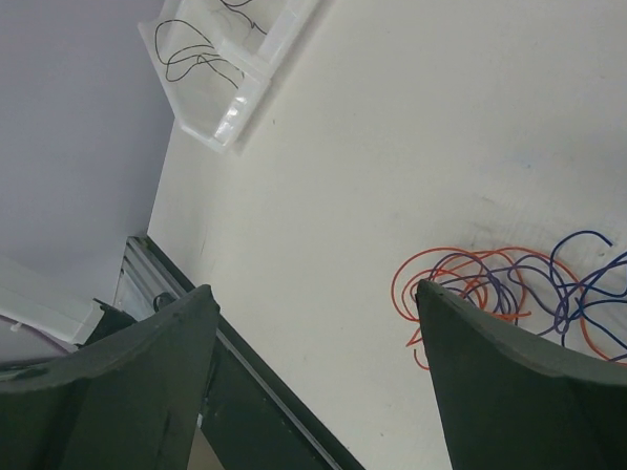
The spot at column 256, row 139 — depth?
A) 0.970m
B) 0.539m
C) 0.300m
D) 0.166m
B) 0.539m
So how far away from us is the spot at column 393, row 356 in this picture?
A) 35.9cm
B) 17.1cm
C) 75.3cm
A) 35.9cm
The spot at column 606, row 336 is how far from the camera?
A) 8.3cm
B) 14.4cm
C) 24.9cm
C) 24.9cm
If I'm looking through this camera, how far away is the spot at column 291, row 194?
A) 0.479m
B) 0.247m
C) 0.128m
A) 0.479m
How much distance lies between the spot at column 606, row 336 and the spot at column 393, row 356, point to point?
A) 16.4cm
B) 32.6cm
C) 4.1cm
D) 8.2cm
A) 16.4cm
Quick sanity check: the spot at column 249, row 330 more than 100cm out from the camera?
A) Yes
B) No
B) No
